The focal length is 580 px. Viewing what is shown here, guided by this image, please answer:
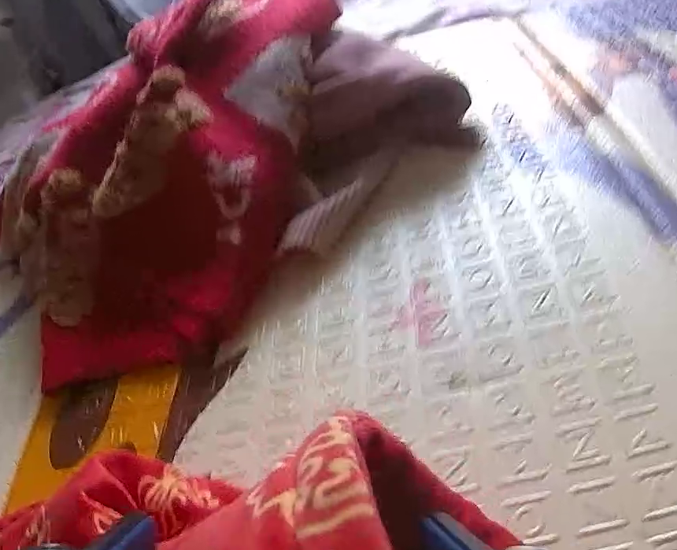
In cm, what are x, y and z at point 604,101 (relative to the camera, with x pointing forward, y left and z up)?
(38.2, -19.1, 13.1)

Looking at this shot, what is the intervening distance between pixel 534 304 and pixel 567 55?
30.2 cm

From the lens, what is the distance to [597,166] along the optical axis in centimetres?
32.7

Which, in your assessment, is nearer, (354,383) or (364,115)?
(354,383)

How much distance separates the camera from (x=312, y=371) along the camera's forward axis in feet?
0.908

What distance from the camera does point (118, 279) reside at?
35.7 centimetres

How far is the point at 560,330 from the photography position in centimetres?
24.6

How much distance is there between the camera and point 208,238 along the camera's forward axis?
34.6 cm

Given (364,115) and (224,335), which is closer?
(224,335)

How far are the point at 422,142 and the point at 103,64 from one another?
134.3 cm

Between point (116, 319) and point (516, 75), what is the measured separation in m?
0.359

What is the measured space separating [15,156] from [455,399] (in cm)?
90.5

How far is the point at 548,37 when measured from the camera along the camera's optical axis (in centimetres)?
49.8

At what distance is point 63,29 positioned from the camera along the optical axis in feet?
4.652

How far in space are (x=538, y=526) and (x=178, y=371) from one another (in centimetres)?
20.9

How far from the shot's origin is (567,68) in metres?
0.439

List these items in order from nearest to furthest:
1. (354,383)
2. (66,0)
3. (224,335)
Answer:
(354,383)
(224,335)
(66,0)

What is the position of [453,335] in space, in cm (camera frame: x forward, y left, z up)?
(26.5, -5.2, -2.7)

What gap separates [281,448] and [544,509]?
0.117 meters

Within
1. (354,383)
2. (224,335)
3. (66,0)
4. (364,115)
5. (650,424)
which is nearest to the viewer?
(650,424)

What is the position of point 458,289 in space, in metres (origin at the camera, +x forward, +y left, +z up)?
(0.286, -0.059, -0.006)

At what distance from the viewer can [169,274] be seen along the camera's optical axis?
1.137ft
